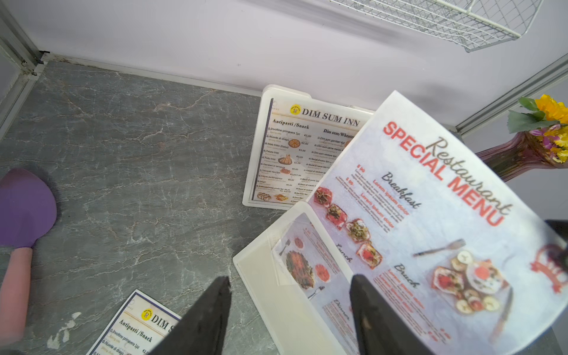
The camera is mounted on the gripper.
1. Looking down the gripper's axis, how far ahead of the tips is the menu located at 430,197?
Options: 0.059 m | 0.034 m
0.059 m
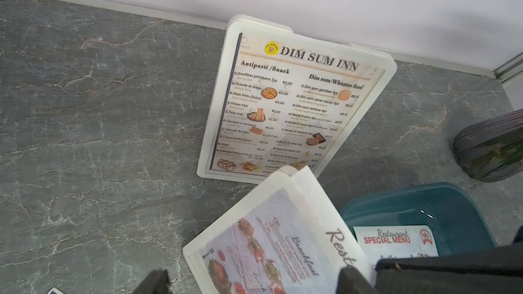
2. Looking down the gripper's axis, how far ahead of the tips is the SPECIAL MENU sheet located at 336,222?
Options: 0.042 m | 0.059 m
0.059 m
